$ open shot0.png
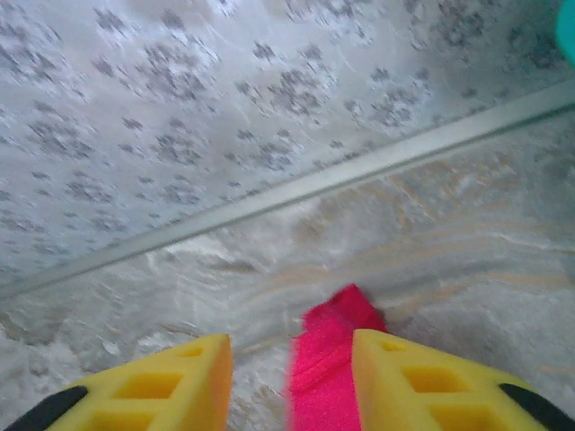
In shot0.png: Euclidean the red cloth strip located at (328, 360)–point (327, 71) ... 215 millimeters.
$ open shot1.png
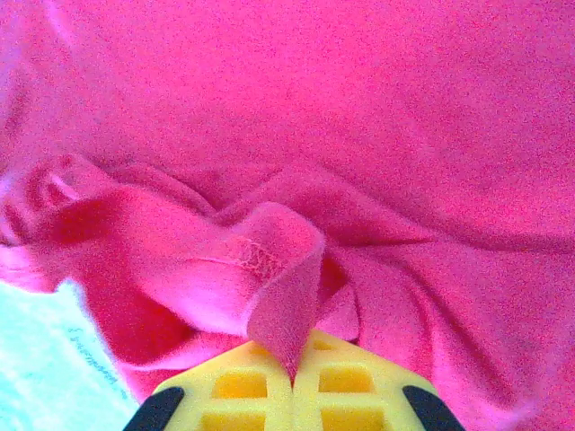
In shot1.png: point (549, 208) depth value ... 152 millimeters.
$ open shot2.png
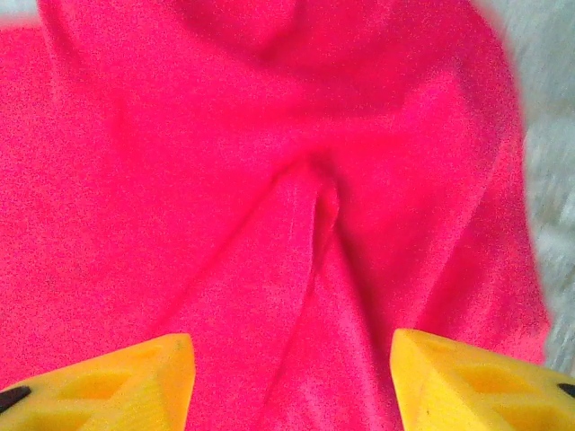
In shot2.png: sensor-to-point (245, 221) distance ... 178 millimeters.
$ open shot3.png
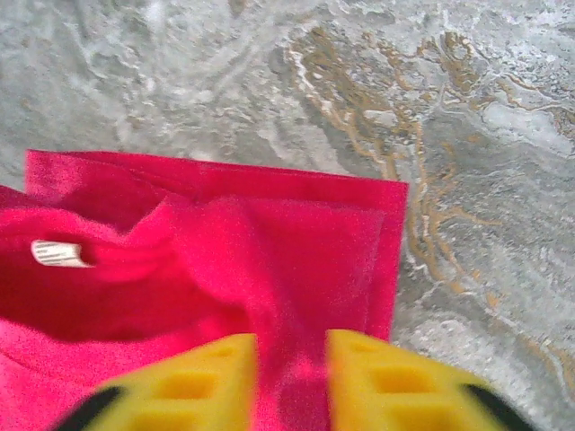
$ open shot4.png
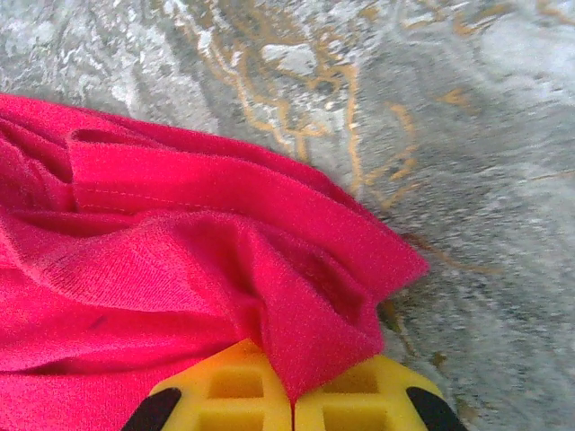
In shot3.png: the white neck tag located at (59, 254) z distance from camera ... 165 millimeters.
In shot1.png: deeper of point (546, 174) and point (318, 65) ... Point (318, 65).
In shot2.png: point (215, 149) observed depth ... 173 millimeters.
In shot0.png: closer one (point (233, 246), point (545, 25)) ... Point (545, 25).
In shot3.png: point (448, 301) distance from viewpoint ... 159 millimeters.
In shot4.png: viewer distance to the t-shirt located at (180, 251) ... 77 millimeters.
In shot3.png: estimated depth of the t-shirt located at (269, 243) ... 153 millimeters.
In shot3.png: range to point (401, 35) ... 173 millimeters.
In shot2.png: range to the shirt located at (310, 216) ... 169 millimeters.
